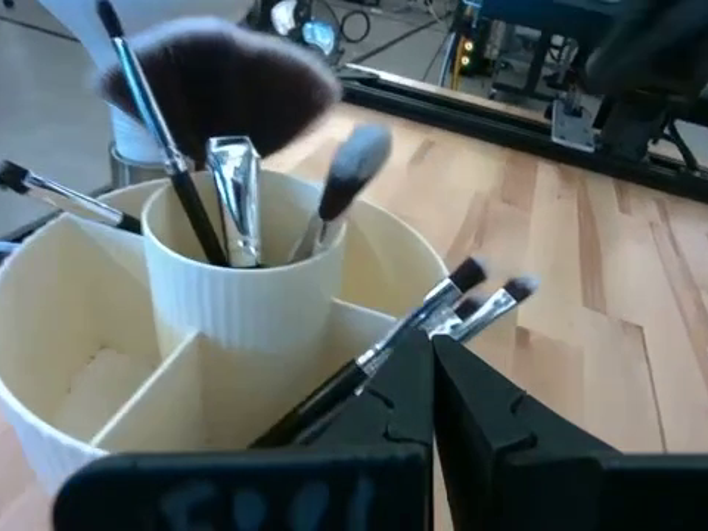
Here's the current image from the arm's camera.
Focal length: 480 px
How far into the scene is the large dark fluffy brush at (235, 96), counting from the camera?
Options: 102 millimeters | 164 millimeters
164 millimeters

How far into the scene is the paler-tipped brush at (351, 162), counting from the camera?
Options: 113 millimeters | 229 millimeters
113 millimeters

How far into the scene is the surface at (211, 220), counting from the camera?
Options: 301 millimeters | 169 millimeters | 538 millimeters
169 millimeters

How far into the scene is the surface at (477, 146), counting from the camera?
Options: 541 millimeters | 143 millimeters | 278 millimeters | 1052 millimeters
541 millimeters

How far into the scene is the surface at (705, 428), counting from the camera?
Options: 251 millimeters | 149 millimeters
251 millimeters

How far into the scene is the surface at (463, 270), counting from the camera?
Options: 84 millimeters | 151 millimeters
151 millimeters

